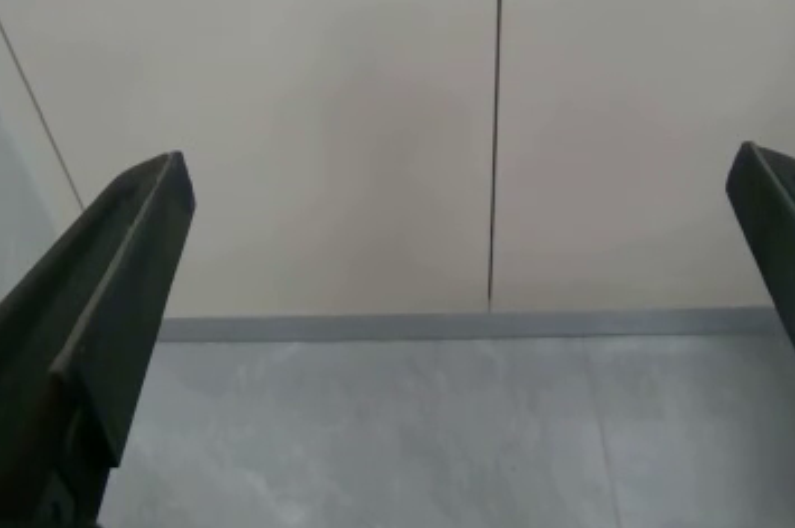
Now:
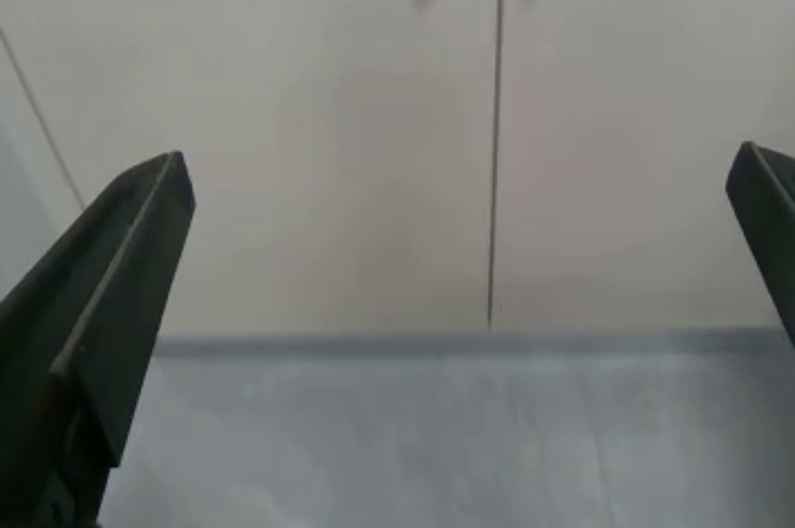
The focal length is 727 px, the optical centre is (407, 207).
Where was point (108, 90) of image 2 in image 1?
[97, 55]
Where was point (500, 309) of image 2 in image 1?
[501, 288]
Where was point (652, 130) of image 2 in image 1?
[658, 97]
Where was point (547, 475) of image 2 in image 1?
[549, 459]
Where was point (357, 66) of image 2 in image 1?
[353, 28]
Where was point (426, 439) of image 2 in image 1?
[425, 423]
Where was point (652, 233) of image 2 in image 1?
[658, 207]
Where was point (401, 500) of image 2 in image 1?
[400, 484]
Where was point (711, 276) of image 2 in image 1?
[718, 253]
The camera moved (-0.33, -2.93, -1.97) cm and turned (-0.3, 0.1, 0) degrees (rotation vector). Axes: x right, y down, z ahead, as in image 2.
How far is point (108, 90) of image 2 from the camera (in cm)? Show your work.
Match in image 1: (97, 55)
Lens distortion: small
Corrected for the turn = (97, 55) rotated by (0.3, -0.1, 0) degrees = (95, 51)
Parallax in y = 51 - 90 = -39 px
Pixels from centre = 51 - 207 = -156 px
Depth = (focal length · move down - pixels from centre · move ahead) / parallax = (727 · (-2.93) - (-156) · (-1.97)) / (-39) = (-2130.11 - 307.32) / (-39) = -2437.43 / (-39) = 62.5 cm
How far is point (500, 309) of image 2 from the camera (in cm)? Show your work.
Match in image 1: (501, 288)
Lens distortion: small
Corrected for the turn = (501, 288) rotated by (0.3, -0.1, 0) degrees = (500, 284)
Parallax in y = 284 - 309 = -25 px
Pixels from centre = 284 - 207 = 77 px
Depth = (focal length · move down - pixels from centre · move ahead) / parallax = (727 · (-2.93) - 77 · (-1.97)) / (-25) = (-2130.11 - (-151.69)) / (-25) = -1978.42 / (-25) = 79.1 cm
